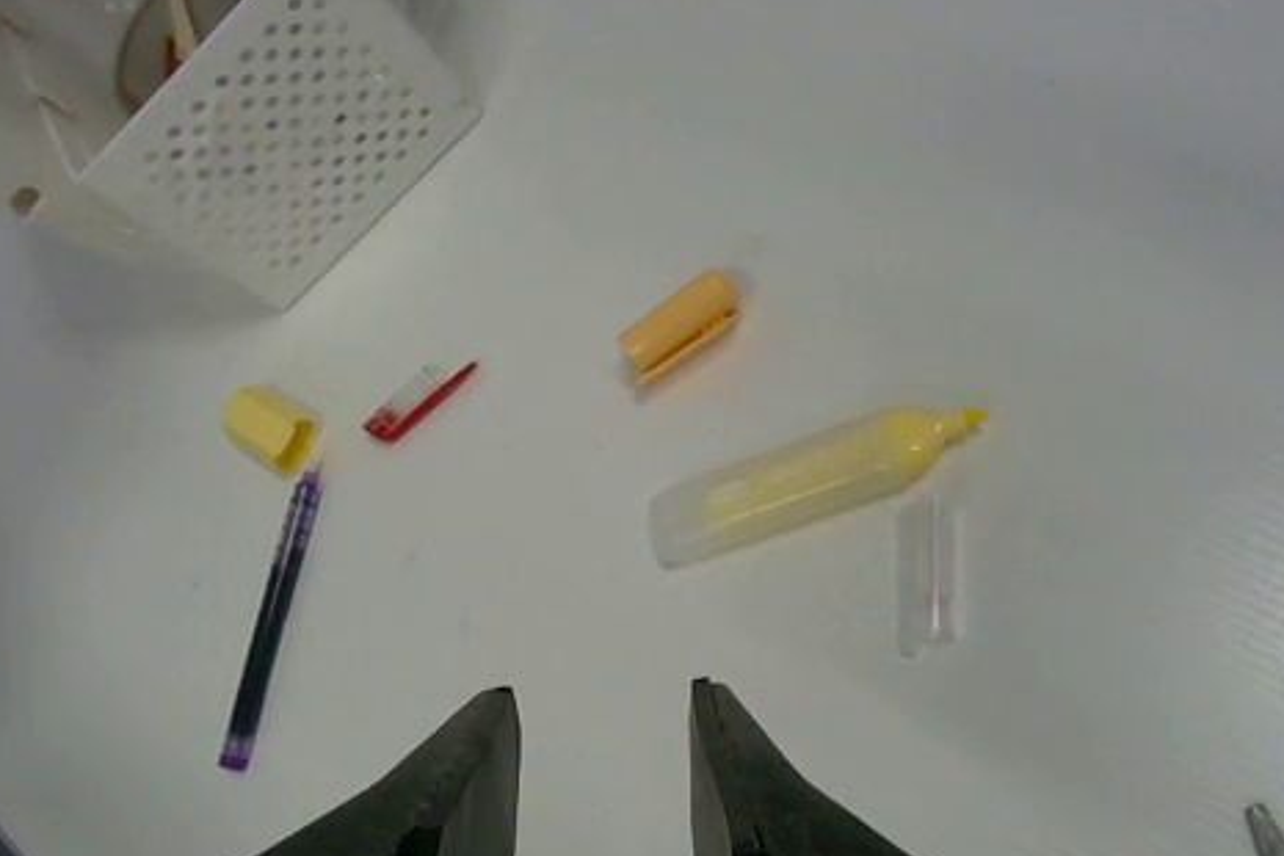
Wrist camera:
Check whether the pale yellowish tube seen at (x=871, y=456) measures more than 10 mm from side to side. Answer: yes
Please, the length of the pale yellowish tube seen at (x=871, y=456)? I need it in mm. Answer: 106 mm
